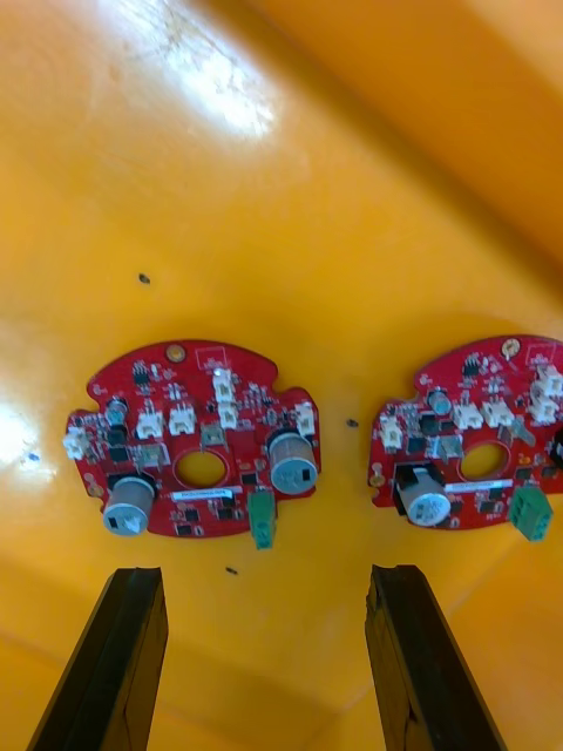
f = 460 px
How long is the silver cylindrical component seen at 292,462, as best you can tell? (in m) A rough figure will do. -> Roughly 0.02 metres
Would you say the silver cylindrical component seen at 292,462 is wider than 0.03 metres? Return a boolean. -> False
